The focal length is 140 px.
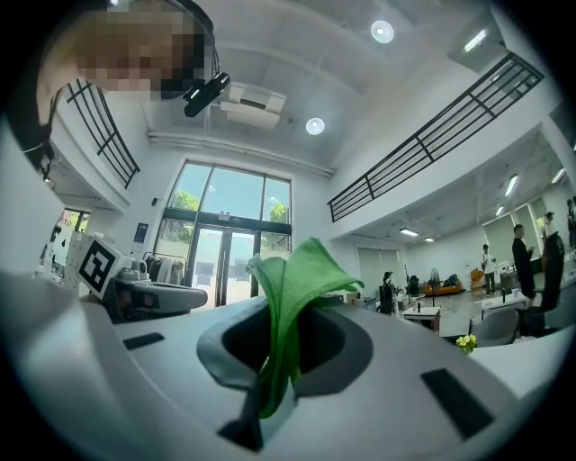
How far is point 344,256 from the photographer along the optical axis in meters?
3.969

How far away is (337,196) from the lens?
13.040 feet

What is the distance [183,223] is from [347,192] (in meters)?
4.492

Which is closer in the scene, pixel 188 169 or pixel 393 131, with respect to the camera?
pixel 393 131

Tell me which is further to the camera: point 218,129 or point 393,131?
point 218,129

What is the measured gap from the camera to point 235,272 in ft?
9.884

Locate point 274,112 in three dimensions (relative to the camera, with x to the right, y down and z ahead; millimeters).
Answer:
(-322, -3020, 2913)

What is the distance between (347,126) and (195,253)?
580.9 cm

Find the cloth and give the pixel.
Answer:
(286, 297)

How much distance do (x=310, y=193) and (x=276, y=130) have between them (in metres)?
2.357

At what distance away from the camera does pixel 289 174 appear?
4229 millimetres

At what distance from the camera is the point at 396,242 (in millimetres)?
5303

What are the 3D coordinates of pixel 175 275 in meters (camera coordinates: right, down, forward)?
(-2.135, 0.903, 2.091)

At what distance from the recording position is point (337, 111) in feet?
10.729

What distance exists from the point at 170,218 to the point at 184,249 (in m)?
0.885

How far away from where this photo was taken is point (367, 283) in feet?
13.152

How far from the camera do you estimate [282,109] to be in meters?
3.245
